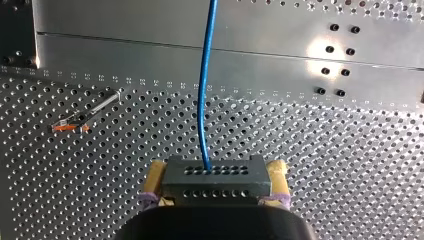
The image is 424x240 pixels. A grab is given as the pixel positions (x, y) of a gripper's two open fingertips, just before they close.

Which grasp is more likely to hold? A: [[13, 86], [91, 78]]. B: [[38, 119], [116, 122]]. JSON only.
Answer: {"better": "B", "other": "misses"}

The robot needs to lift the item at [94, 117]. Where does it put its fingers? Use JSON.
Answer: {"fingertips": [[75, 106], [79, 131]]}

